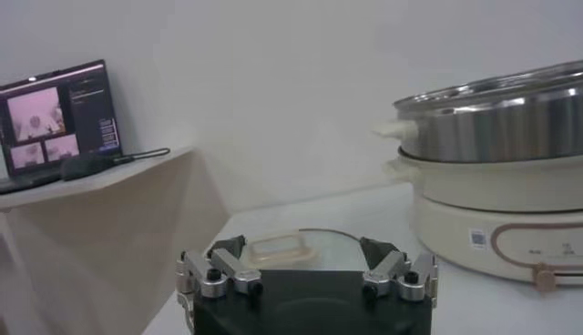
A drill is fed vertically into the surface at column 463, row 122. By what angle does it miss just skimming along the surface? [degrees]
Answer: 0 degrees
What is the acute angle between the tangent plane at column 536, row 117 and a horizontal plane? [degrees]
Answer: 82 degrees
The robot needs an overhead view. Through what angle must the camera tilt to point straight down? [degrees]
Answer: 77 degrees
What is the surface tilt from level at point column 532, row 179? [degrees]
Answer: 89 degrees
